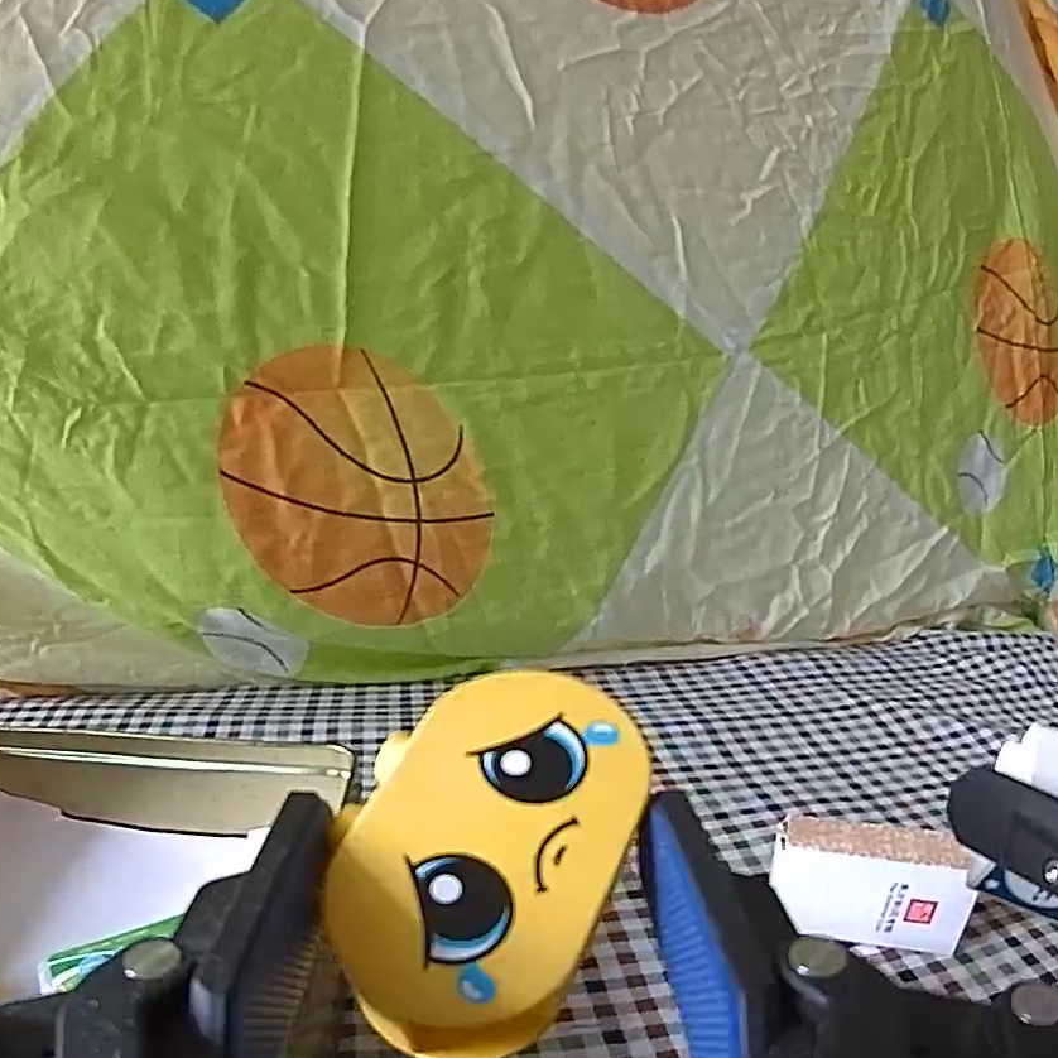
Compared with the yellow toy located at [495, 864], is the gold tin located at [129, 756] further right or left in the photo?
left
depth relative to the camera, the yellow toy located at [495, 864] vs the gold tin located at [129, 756]: farther or closer?
closer
Does the yellow toy located at [495, 864] come in narrower than 8 centimetres? Write 1 for yes and 0 for no.
1
